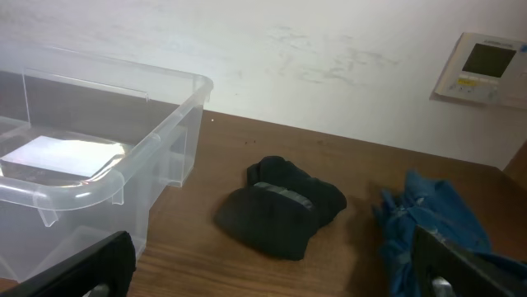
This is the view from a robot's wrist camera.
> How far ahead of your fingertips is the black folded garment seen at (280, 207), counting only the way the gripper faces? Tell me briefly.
Around 18.0 cm forward.
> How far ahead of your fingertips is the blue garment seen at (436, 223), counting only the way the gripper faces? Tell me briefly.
Around 16.7 cm forward.
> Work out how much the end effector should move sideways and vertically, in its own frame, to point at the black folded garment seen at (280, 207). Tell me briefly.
Move the gripper 2.1 cm right and 11.9 cm down.
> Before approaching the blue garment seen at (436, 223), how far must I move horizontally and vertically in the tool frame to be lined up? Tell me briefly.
Move 19.8 cm right and 13.1 cm down.
